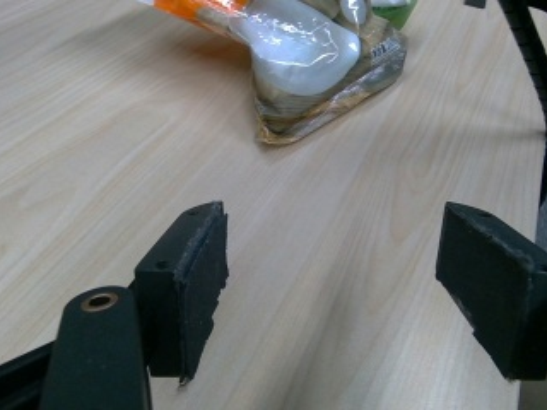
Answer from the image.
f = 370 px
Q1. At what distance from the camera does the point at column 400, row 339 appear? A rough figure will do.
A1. roughly 6 inches

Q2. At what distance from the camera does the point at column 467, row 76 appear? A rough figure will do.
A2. roughly 11 inches

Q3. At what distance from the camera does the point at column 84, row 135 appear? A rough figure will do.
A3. roughly 9 inches

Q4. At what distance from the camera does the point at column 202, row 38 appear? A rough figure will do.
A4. roughly 12 inches

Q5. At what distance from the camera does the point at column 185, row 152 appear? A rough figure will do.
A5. roughly 9 inches

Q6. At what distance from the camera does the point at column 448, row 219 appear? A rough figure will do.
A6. roughly 4 inches

